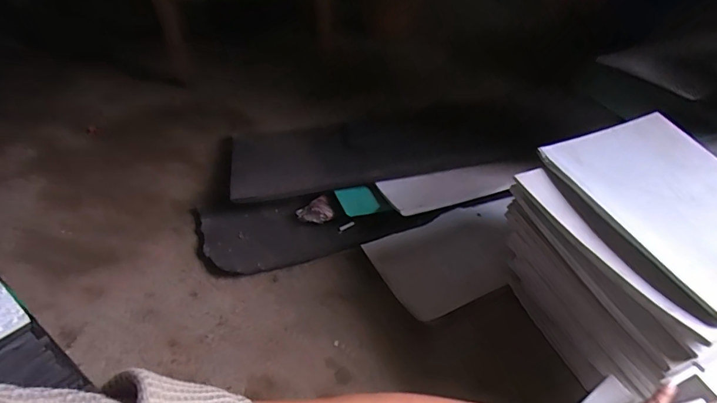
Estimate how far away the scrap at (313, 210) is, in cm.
77.0
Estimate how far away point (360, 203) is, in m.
0.762
